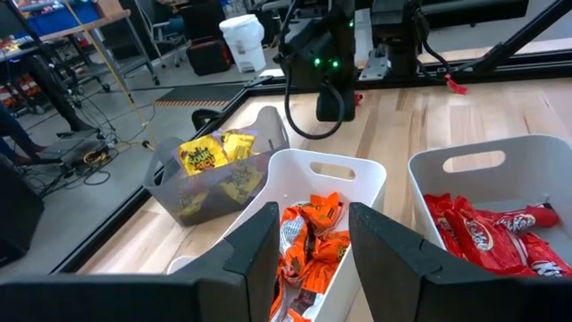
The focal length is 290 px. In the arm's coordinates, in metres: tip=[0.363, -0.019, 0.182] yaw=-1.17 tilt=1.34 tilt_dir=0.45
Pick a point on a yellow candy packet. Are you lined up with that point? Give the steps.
Yellow candy packet: pixel (201, 156)
Where the gripper would land if it went straight down: below the picture
Error right in the picture ≈ -0.161 m
Error up in the picture ≈ 0.270 m
Picture right, in the arm's axes = (cos(yaw), sin(yaw)) = (cos(-1.17), sin(-1.17)) = (0.390, -0.921)
Picture up, in the arm's axes = (-sin(yaw), cos(yaw)) = (0.921, 0.390)
Move = error right × picture right + error up × picture up = -0.161 × (0.390, -0.921) + 0.270 × (0.921, 0.390) = (0.186, 0.254) m
New position = tip + move = (0.363, -0.019) + (0.186, 0.254) = (0.549, 0.235) m
Distance to move = √(0.186² + 0.254²) = 0.315 m
Lined up (within 0.02 m)? 0.315 ≥ 0.02, so no
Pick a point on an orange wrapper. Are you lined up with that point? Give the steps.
Orange wrapper: pixel (320, 211)
Where the gripper would land if it went straight down: below the picture
Error right in the picture ≈ -0.004 m
Error up in the picture ≈ 0.157 m
Picture right, in the arm's axes = (cos(yaw), sin(yaw)) = (cos(-1.17), sin(-1.17)) = (0.390, -0.921)
Picture up, in the arm's axes = (-sin(yaw), cos(yaw)) = (0.921, 0.390)
Move = error right × picture right + error up × picture up = -0.004 × (0.390, -0.921) + 0.157 × (0.921, 0.390) = (0.143, 0.065) m
New position = tip + move = (0.363, -0.019) + (0.143, 0.065) = (0.506, 0.046) m
Distance to move = √(0.143² + 0.065²) = 0.157 m
Lined up (within 0.02 m)? 0.157 ≥ 0.02, so no
